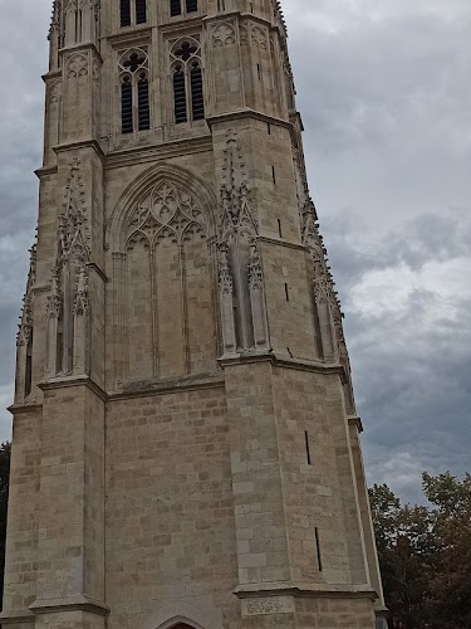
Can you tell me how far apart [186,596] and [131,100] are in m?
15.9

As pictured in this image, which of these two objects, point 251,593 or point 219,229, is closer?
point 251,593

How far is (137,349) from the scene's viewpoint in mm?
25329

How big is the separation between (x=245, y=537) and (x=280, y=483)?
150cm

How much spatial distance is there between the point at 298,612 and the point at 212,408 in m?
5.67

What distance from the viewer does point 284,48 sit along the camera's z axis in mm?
33147

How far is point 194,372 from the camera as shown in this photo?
973 inches

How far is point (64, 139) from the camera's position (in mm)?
27382

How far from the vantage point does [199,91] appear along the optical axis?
2853cm

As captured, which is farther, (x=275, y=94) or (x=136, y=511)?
(x=275, y=94)

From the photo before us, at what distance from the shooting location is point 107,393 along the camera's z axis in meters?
24.6

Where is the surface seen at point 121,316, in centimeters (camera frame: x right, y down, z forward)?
(-341, 5, 2579)

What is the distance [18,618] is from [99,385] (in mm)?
6233

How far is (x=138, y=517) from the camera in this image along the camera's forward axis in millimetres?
23230

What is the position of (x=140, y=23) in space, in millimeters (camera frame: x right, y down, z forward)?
(-3448, -10537, 30592)

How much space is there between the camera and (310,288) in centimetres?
2519

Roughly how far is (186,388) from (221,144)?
24.4 feet

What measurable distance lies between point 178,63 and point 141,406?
12.1m

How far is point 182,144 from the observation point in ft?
89.2

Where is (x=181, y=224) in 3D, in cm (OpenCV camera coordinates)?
(-166, -276, 2649)
